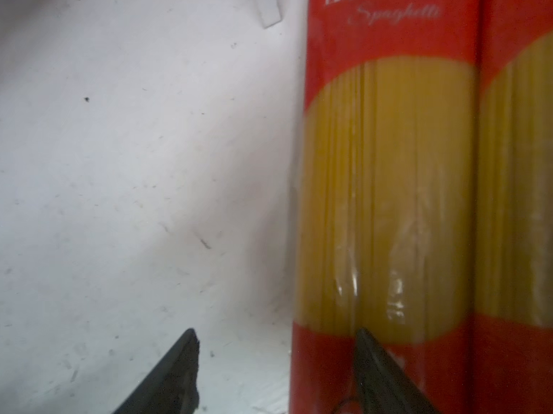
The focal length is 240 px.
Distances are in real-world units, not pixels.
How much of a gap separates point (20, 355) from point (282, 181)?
0.725 feet

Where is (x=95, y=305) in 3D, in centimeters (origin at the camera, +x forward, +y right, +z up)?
(16.3, -12.1, -6.1)

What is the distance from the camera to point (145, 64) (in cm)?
17.5

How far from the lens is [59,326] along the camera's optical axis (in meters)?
0.168

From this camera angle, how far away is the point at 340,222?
100 mm

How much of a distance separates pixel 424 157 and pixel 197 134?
5.07 inches

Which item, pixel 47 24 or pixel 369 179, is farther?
pixel 47 24

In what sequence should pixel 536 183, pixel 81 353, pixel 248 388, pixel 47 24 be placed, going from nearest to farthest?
pixel 536 183 < pixel 248 388 < pixel 81 353 < pixel 47 24

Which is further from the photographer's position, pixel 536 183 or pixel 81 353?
pixel 81 353

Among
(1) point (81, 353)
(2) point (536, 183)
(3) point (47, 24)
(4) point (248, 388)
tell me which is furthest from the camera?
(3) point (47, 24)

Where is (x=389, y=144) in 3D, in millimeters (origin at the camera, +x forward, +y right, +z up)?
(100, 48, 25)

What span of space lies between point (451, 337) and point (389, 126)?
0.081 meters

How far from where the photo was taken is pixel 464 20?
4.07 inches

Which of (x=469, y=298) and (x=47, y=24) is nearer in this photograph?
(x=469, y=298)

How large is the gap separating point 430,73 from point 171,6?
182mm

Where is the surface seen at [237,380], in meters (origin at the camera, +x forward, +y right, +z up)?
(0.134, -0.021, -0.089)

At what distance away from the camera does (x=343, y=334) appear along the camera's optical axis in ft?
0.311

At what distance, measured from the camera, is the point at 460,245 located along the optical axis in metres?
0.095

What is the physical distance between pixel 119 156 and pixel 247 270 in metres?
0.122

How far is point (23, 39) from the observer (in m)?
0.214

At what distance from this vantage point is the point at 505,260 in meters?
0.089

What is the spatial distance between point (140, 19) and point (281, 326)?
0.227m

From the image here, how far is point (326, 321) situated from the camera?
97 millimetres
